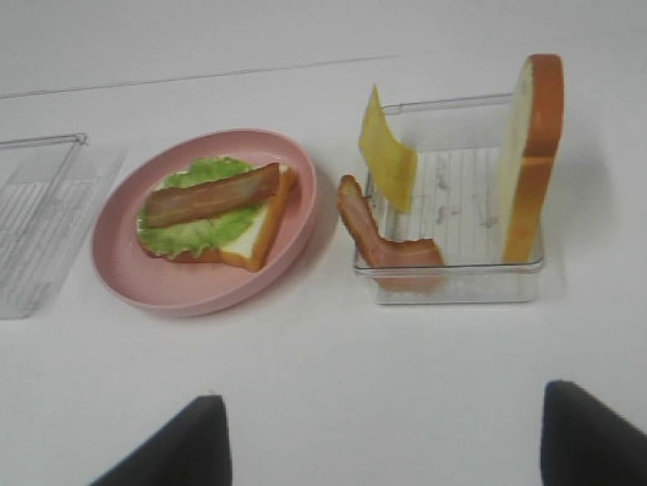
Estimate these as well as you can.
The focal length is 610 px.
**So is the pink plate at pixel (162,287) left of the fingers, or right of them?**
Left

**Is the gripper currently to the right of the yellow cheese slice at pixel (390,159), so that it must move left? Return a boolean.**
False

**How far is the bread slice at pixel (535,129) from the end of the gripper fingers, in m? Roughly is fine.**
0.29 metres

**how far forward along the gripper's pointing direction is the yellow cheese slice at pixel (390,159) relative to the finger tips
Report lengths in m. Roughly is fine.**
0.42 metres

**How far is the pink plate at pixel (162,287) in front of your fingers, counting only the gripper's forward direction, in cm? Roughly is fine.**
38 centimetres

